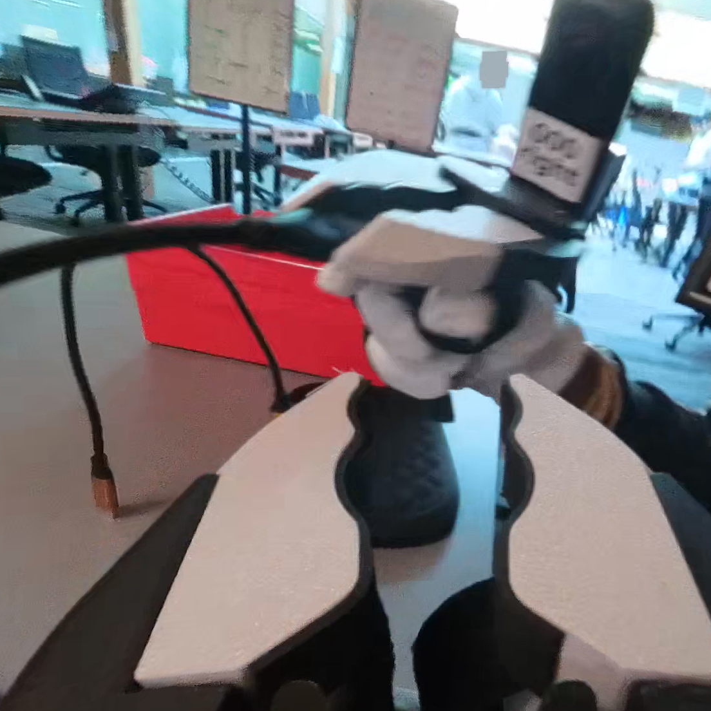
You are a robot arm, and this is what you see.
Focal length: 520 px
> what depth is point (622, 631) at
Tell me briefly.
Judging by eye, point (622, 631) is 58 millimeters from the camera.
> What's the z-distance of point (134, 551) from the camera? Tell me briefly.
From the lens, point (134, 551) is about 82 millimeters away.
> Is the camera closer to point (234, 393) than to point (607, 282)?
Yes.
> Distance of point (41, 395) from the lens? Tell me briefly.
The camera sees point (41, 395) at a depth of 416 millimeters.
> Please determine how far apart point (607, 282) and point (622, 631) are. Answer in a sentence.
The direct distance between point (607, 282) and point (622, 631) works out to 4863 millimeters.
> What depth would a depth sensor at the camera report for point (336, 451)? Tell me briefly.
Judging by eye, point (336, 451) is 99 millimeters from the camera.
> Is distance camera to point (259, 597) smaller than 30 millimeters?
No.
